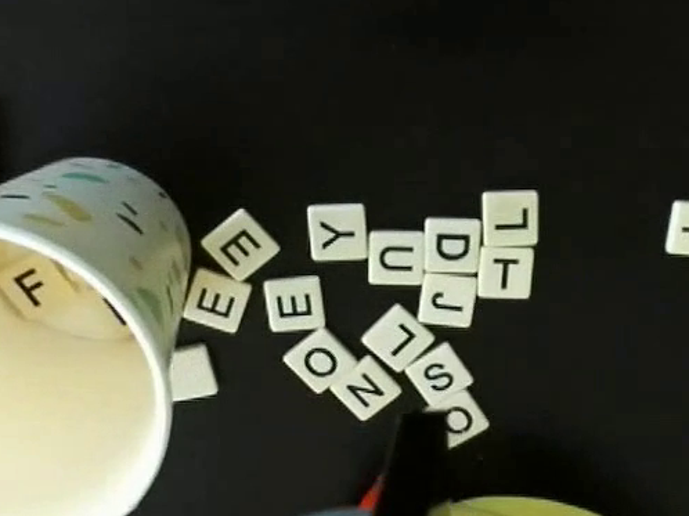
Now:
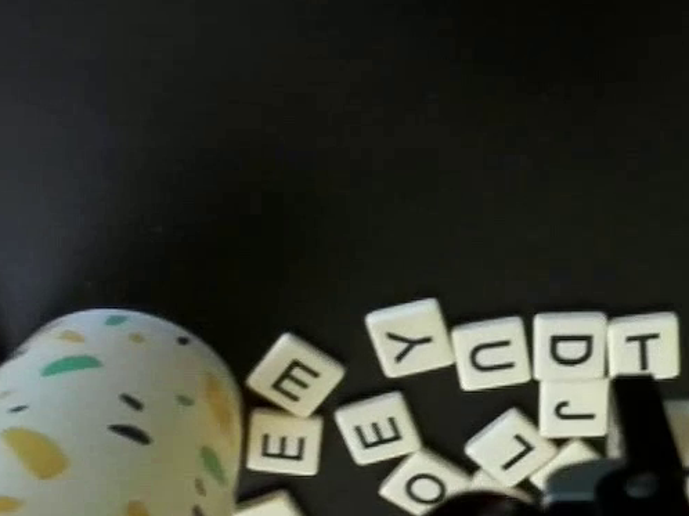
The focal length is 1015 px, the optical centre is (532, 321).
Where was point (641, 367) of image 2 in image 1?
[501, 286]
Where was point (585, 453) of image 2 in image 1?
[448, 354]
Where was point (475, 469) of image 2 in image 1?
[364, 354]
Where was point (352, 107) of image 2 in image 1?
[332, 41]
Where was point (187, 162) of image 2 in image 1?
[200, 56]
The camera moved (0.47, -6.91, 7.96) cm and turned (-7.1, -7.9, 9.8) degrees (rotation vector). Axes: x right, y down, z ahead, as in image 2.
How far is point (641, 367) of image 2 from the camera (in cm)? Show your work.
Match in image 1: (501, 286)
Lens distortion: small
With the camera's turn undone = (501, 286) rotated by (7.1, 7.9, -9.8) degrees = (625, 153)
Parallax in y = 153 - 367 = -214 px
Pixels from centre = 153 - 321 = -168 px
Depth = (focal length * move down - pixels from centre * move ahead) / parallax = (1015 * (-6.91) - (-168) * 7.96) / (-214) = (-7013.65 - (-1337.28)) / (-214) = -5676.37 / (-214) = 26.5 cm
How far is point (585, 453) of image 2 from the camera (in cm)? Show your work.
Match in image 1: (448, 354)
Lens distortion: small
With the camera's turn undone = (448, 354) rotated by (7.1, 7.9, -9.8) degrees = (584, 230)
Parallax in y = 230 - 453 = -223 px
Pixels from centre = 230 - 321 = -91 px
Depth = (focal length * move down - pixels from centre * move ahead) / parallax = (1015 * (-6.91) - (-91) * 7.96) / (-223) = (-7013.65 - (-724.36)) / (-223) = -6289.29 / (-223) = 28.2 cm
